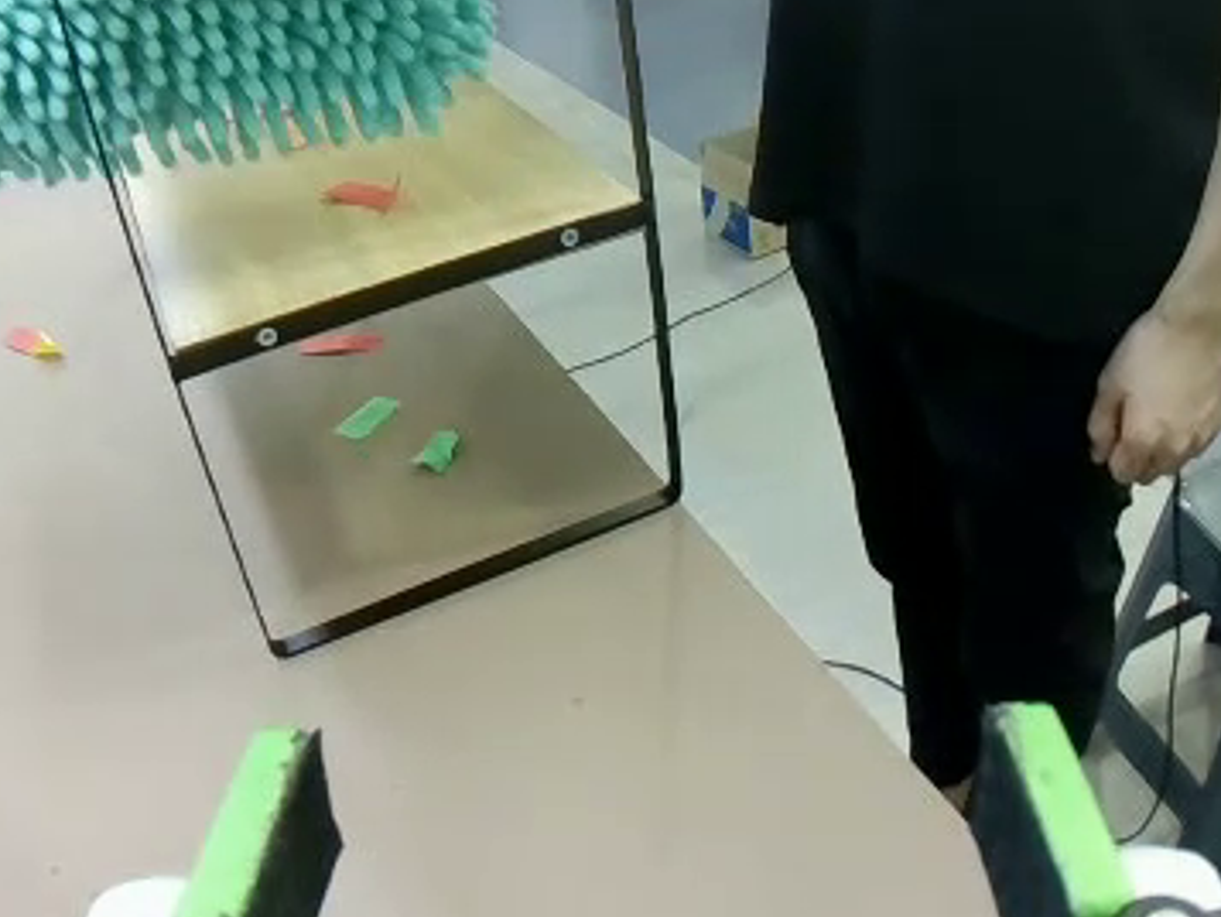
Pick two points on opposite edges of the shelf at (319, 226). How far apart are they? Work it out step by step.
True size: about 20.1 cm
Edge pixels: (150, 283), (565, 144)
Apparent size = sqrt((565 - 150)^2 + (283 - 144)^2) = 438 px
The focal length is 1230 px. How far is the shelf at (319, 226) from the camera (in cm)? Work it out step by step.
Distance = focal length * true size / apparent size = 1230 * 20.1 / 438 = 56.4 cm
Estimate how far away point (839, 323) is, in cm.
89.7
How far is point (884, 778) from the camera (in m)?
0.440
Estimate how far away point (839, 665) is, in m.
1.604
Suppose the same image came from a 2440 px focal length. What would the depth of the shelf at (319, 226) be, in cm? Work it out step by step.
Distance = focal length * true size / apparent size = 2440 * 20.1 / 438 = 112.0 cm
